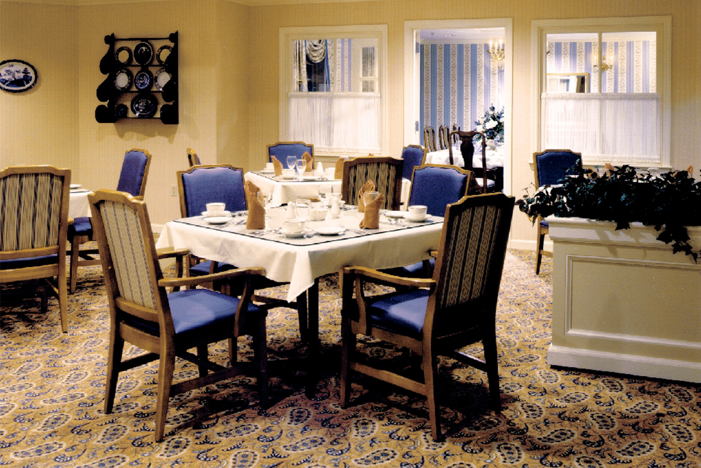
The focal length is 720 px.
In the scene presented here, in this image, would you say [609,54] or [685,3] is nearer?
[685,3]

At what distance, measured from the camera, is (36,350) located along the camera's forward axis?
3.87m

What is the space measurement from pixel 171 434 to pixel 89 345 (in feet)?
4.53

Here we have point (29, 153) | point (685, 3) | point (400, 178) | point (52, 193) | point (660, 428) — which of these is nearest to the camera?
point (660, 428)

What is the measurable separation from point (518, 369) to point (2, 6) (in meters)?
6.63

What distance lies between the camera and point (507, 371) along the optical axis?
11.6ft

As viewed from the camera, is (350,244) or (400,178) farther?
(400,178)

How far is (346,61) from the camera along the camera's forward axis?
747 cm

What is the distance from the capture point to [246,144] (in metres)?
7.91

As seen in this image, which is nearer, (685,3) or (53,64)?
(685,3)

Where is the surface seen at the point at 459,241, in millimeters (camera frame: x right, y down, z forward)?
(411, 27, 2721)

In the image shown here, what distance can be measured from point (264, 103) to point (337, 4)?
1.32 meters

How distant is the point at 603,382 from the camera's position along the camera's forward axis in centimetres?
336

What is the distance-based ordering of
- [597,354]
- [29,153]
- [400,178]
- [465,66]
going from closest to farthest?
[597,354], [400,178], [29,153], [465,66]

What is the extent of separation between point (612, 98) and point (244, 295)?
16.4 feet

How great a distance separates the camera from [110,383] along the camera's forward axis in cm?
297

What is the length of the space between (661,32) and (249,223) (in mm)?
4828

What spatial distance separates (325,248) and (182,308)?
0.63m

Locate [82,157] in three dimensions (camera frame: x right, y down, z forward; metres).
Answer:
(-2.95, -0.84, 7.91)

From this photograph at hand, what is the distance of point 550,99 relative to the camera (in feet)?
22.3

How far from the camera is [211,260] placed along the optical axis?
3594 mm

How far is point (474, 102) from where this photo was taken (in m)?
12.6

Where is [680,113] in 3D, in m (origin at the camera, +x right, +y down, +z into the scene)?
(2.97, -1.08, 6.48)
